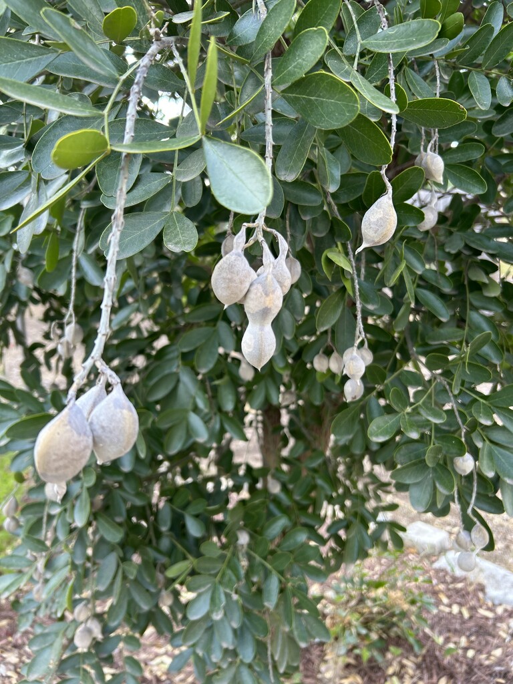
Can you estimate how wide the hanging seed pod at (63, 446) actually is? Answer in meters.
0.021 meters
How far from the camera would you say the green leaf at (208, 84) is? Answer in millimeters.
300 millimeters
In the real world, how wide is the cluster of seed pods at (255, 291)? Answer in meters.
0.035 meters
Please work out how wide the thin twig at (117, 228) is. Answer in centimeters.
0.4 centimeters
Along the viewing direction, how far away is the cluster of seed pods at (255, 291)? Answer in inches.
13.6 inches
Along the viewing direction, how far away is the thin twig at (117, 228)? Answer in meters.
0.297 meters
